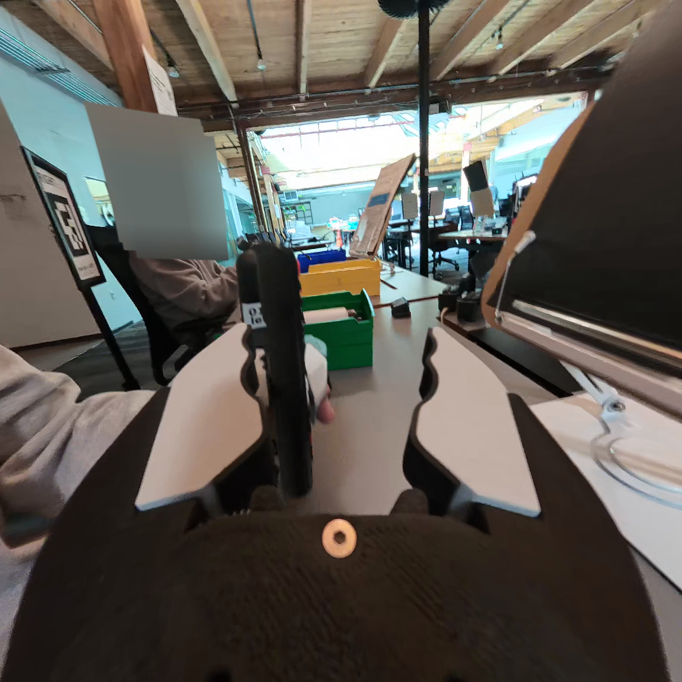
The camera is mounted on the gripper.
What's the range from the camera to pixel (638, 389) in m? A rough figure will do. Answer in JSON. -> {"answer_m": 0.2}
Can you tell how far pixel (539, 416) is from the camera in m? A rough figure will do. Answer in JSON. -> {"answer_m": 0.3}
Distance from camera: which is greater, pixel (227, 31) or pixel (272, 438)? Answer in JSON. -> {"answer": "pixel (227, 31)"}
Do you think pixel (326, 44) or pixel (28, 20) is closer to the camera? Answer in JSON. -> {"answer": "pixel (28, 20)"}
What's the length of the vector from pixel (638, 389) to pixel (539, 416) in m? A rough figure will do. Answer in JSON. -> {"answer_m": 0.2}
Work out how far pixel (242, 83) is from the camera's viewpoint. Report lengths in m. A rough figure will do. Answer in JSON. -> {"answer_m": 5.0}
